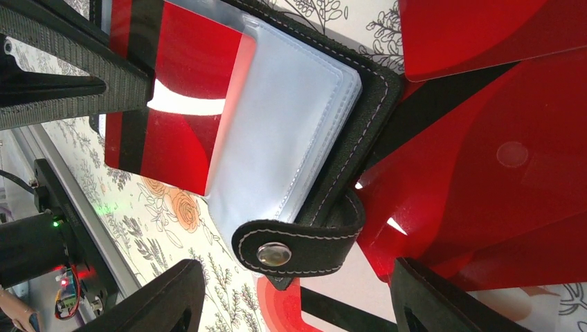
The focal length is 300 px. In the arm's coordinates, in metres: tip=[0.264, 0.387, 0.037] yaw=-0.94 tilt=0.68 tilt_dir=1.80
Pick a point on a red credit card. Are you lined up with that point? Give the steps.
Red credit card: pixel (465, 34)
Going straight down, the gripper lands at: (300, 274)
Offset right in the picture ≈ 0.038 m
Offset up in the picture ≈ 0.070 m
Picture right, in the arm's axes = (cos(yaw), sin(yaw)) = (cos(-0.94), sin(-0.94)) = (0.590, -0.808)
Picture up, in the arm's axes = (-sin(yaw), cos(yaw)) = (0.808, 0.590)
Move = offset right · picture right + offset up · picture up = 0.038 · (0.590, -0.808) + 0.070 · (0.808, 0.590) = (0.079, 0.011) m
Goal = tip + move = (0.264, 0.387) + (0.079, 0.011) = (0.343, 0.398) m
Distance to move = √(0.079² + 0.011²) = 0.080 m
Lined up (within 0.02 m)? 0.080 ≥ 0.02, so no
